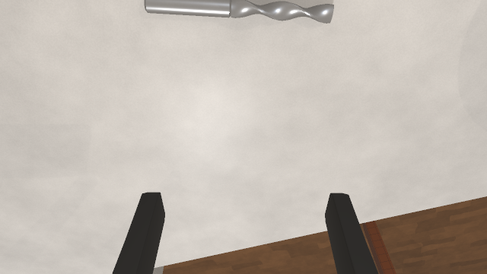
Operator: How far must the end effector move forward until its tips are level with the drill bit located at [239, 9]?
[A] 18.0 cm
[B] 47.2 cm
[C] 11.1 cm
[D] 29.1 cm
Robot: C
Operator: Does the direction the gripper faces take it within 4 cm of the drill bit located at [239, 9]?
[A] No
[B] Yes
Robot: B
Operator: Relative to my fingertips, how far to the side is point [99, 90]?
[A] left: 9.4 cm
[B] right: 9.4 cm
Robot: A
Operator: Does reaching point [357, 52] mean moving the hand left or right?
[A] left
[B] right
Robot: B
Operator: From the tips of the fingers, how far is it to point [240, 193]?
[A] 165.1 cm
[B] 37.5 cm
[C] 17.9 cm
[D] 78.7 cm
Robot: C
